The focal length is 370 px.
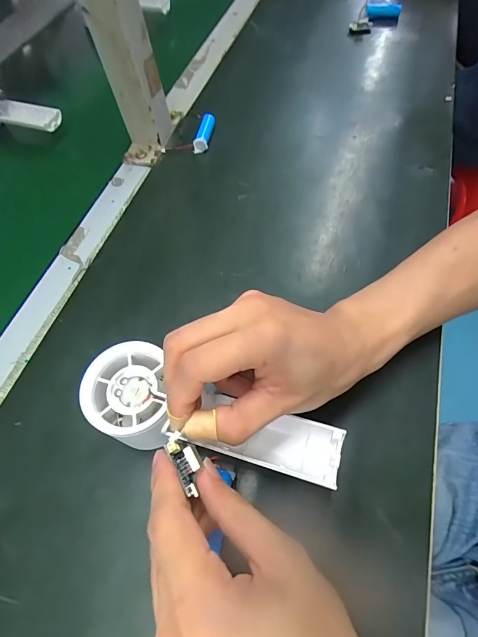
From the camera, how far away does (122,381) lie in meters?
0.230

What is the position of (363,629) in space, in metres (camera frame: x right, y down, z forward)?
(0.067, 0.169, 0.198)

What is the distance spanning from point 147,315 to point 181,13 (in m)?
1.166

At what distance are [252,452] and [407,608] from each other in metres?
0.118

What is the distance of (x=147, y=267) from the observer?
332mm

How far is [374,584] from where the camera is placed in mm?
210

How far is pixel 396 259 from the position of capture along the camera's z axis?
0.314 metres

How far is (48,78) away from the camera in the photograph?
1.293 metres

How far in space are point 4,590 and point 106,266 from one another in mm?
240

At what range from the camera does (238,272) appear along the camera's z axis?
1.049 feet

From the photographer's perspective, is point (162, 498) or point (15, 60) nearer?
point (162, 498)

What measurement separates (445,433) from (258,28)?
609mm

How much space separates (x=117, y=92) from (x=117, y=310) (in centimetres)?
23.1

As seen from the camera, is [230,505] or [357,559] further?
[357,559]

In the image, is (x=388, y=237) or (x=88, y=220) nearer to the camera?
(x=388, y=237)

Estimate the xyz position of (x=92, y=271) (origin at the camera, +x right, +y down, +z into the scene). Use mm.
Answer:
(-134, -43, 334)

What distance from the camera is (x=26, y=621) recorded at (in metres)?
0.210

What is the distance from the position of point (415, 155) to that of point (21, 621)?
0.494 m

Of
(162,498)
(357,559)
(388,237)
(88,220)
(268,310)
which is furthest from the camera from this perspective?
(88,220)

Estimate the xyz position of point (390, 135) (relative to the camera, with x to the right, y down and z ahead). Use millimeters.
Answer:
(163, -198, 395)

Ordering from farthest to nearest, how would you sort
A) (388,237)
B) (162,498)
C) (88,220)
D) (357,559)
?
(88,220) > (388,237) > (357,559) > (162,498)

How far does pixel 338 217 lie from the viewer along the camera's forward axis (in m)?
0.345

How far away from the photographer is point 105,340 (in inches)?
11.62
